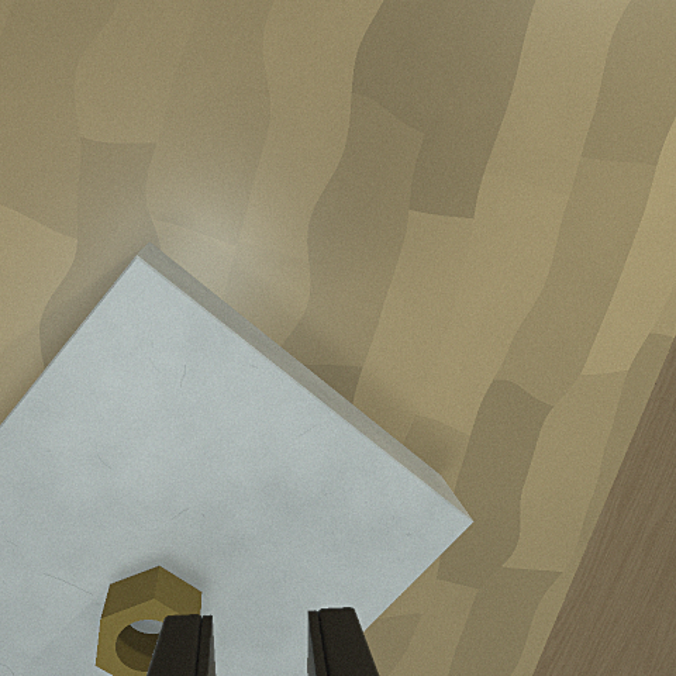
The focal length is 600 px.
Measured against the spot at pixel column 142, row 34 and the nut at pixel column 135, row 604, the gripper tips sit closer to the nut at pixel column 135, row 604.
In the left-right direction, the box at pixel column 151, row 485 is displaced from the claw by 4 cm left.
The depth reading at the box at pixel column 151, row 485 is 24 cm.
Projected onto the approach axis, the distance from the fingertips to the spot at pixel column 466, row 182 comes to 17 cm.
